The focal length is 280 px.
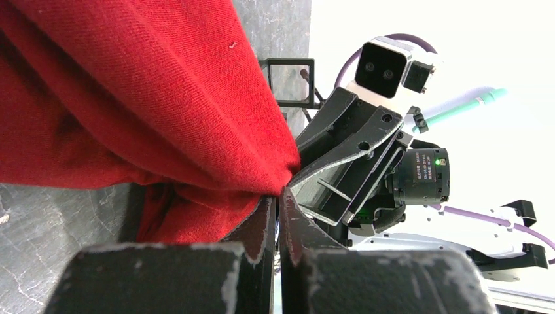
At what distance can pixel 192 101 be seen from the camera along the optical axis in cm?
8.8

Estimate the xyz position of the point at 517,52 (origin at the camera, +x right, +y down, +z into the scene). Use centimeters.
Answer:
(57.1, -25.7, 68.0)

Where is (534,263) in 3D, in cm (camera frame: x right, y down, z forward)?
(33.2, 13.9, 36.9)

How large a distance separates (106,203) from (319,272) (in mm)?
164

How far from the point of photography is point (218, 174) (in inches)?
4.08

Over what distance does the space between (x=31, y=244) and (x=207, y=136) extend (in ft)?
0.326

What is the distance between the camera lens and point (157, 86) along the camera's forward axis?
0.081 meters

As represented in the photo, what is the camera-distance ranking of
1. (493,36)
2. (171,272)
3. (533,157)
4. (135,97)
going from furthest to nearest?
(533,157) > (493,36) > (135,97) > (171,272)

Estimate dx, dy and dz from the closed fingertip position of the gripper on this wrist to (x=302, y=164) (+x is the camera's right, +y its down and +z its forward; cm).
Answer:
(1.7, -1.4, 5.5)

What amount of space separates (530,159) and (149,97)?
0.962 m

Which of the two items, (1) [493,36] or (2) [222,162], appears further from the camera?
(1) [493,36]

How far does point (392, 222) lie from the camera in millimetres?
340

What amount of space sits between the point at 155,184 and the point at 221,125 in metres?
0.116

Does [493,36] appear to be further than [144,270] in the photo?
Yes

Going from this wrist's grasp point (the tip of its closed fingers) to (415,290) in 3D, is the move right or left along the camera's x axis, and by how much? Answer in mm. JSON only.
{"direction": "right", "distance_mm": 16}

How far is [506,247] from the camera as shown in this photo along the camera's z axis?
1.249 ft

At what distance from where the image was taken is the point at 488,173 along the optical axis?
776 millimetres

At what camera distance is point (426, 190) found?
10.99 inches

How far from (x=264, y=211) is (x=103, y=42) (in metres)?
0.072

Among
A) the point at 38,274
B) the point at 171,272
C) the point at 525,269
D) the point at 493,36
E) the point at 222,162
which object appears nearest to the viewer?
the point at 171,272

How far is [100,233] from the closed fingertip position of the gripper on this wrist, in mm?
103

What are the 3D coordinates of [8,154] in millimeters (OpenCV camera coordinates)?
(-97, -1, 100)

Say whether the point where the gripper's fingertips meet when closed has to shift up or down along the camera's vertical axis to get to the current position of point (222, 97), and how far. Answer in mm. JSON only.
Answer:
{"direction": "up", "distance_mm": 42}

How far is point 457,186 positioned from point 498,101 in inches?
9.75

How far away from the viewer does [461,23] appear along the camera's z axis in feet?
2.285

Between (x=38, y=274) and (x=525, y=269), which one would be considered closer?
(x=38, y=274)

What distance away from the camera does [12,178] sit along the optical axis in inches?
4.18
